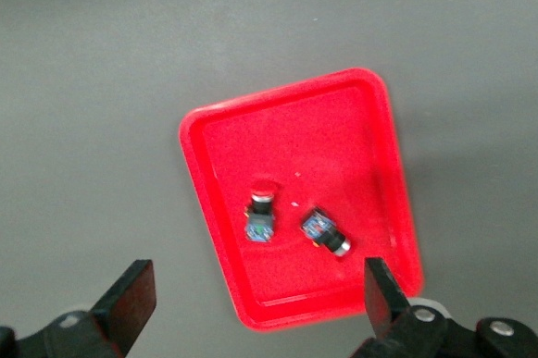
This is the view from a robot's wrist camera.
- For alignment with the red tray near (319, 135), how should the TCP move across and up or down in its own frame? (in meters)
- Shift 0.056 m right and 0.049 m up.
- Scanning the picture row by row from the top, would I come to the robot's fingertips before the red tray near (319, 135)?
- No.
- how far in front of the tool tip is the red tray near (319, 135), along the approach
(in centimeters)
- 31.5 cm or so.
